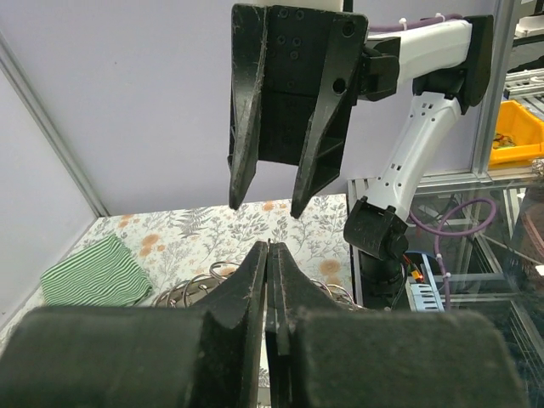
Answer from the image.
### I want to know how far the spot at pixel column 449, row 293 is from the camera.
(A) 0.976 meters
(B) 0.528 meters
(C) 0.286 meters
(B) 0.528 meters

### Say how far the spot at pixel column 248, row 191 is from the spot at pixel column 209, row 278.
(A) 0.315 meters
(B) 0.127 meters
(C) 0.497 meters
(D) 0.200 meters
(A) 0.315 meters

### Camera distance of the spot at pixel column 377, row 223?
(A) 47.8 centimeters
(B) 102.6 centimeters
(A) 47.8 centimeters

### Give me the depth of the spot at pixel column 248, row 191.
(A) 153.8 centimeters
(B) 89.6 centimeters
(B) 89.6 centimeters

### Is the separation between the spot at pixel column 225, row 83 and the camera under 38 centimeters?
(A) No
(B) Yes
(A) No

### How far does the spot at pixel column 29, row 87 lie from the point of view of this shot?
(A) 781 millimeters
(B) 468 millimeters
(A) 781 millimeters

